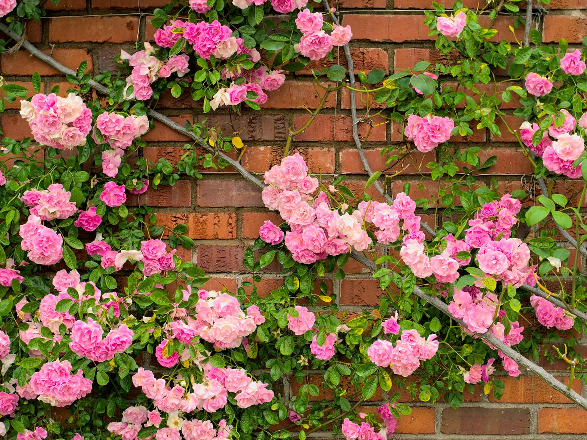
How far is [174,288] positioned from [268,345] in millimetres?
315

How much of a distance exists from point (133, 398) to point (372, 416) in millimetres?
685

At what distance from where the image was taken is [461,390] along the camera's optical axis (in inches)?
55.1

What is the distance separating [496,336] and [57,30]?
4.80 feet

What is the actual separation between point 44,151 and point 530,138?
137cm

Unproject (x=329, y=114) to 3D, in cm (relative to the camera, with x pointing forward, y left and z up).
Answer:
(143, -10, 30)

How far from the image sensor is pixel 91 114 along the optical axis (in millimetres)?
1352

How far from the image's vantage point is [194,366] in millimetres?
1349

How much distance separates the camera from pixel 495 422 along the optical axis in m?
1.45

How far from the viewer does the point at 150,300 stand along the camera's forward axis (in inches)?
50.7

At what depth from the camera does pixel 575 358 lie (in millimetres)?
1358

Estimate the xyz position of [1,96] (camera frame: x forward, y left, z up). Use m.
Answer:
(1.42, 0.84, 0.35)

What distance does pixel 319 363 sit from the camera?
140 centimetres

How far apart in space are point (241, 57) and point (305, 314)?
0.72 meters

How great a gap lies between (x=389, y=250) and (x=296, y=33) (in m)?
0.66

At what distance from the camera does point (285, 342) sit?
53.0 inches

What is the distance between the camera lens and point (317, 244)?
1.27 metres

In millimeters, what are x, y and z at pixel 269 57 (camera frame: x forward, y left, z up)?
(1390, 66, 453)
